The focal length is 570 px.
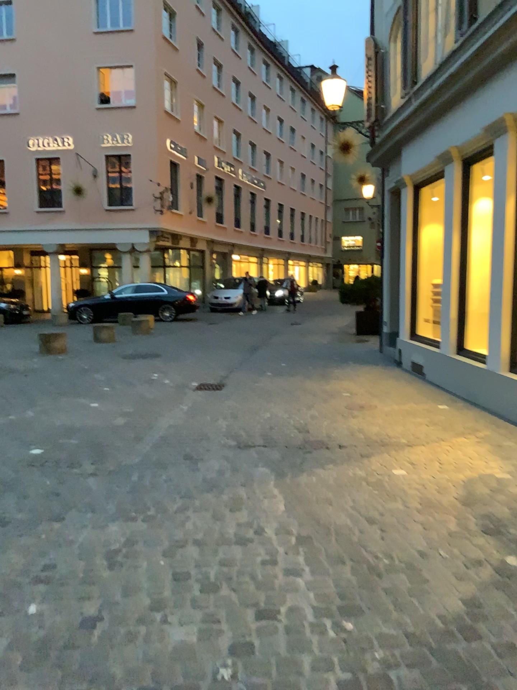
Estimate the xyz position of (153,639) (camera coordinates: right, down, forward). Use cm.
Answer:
(-38, 109, 207)

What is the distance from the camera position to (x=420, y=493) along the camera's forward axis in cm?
340

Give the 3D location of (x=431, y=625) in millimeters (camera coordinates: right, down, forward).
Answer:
(639, 1060, 2104)

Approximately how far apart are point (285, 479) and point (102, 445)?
1.72 m

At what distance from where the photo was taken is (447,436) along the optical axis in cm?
461

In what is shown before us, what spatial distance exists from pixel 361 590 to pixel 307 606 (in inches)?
10.1

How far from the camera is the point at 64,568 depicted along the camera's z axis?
8.55ft

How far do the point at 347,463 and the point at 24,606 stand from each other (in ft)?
7.62

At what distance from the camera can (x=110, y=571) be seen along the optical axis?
2.57m

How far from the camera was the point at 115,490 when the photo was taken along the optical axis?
3615 millimetres

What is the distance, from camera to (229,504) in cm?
332

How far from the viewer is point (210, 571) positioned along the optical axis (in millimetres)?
2539

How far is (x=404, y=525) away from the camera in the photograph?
116 inches

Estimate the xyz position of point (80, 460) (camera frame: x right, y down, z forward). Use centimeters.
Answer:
(-131, 92, 424)

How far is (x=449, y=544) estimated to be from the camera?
2740 millimetres

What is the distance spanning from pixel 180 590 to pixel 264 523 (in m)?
0.74
